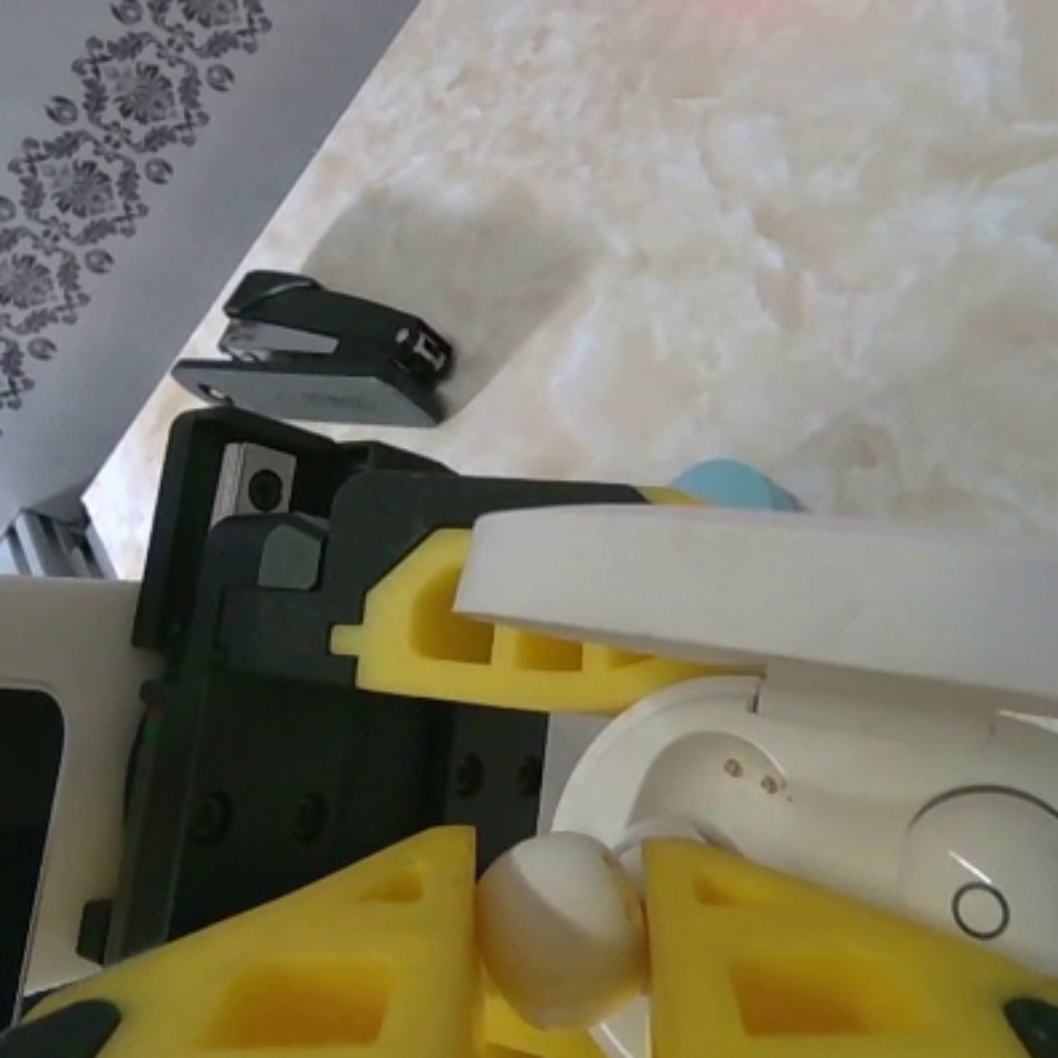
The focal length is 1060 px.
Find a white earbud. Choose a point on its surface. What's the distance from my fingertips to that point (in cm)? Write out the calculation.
Where the fingertips would meet: at (560, 892), depth ~ 9.3 cm
White earbud: at (559, 925), depth ~ 7.7 cm
Ahead = object depth - fingertip depth = 7.7 - 9.3 = -1.6 cm
Right of the fingertips ~ 0.0 cm
Down from the fingertips ~ -0.3 cm
Distance = sqrt(ahead**2 + right**2 + down**2) = sqrt((-1.6)**2 + 0.0**2 + (-0.3)**2) = 1.6 cm
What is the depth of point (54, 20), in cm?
50.4
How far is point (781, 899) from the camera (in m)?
0.08
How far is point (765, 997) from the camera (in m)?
0.07
